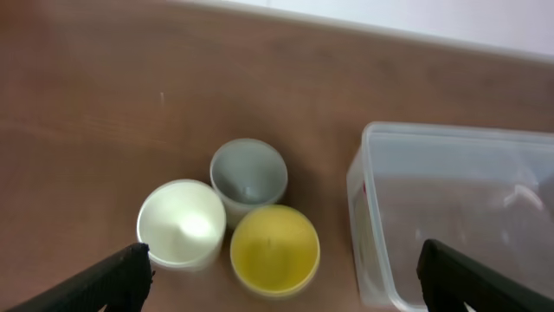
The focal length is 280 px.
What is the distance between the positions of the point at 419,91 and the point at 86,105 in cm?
52.9

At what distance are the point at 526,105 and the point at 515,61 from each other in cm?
12.3

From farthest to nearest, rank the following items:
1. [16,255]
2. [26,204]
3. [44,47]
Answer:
1. [44,47]
2. [26,204]
3. [16,255]

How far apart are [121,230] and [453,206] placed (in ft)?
1.37

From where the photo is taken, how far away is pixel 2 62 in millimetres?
420

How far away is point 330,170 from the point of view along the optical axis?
38.7 cm

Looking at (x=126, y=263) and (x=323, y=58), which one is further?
(x=323, y=58)

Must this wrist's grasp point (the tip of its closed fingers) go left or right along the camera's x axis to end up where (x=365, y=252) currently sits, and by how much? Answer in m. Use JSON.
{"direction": "right", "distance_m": 0.089}

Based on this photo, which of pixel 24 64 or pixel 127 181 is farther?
pixel 24 64

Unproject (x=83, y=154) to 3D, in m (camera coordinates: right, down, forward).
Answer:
(-0.252, -0.003, 0.358)

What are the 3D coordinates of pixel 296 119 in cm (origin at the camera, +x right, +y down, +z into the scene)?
(2.5, -5.7, 42.6)

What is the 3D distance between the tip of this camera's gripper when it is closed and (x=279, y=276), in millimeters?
219

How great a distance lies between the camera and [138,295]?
0.09 m

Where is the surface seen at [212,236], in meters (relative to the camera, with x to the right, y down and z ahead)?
(-0.072, 0.085, 0.300)

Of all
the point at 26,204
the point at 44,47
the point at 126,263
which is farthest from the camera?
the point at 44,47

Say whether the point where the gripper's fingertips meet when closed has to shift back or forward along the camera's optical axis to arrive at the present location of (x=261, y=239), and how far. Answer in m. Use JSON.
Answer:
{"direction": "forward", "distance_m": 0.191}

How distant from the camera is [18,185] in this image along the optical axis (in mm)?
328

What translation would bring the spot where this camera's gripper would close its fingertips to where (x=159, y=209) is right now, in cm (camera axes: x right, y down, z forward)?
(-11.5, 1.7, 17.5)

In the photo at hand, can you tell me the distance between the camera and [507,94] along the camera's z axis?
50.8 centimetres

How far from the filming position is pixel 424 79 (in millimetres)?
506

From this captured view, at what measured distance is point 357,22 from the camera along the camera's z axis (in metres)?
0.53

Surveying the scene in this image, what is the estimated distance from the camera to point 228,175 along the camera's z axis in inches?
12.52

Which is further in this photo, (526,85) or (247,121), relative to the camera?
(526,85)

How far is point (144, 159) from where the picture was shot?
1.192 ft

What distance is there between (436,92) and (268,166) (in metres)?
0.36

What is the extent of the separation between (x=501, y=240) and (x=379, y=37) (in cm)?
40.4

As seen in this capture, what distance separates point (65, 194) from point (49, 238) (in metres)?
0.05
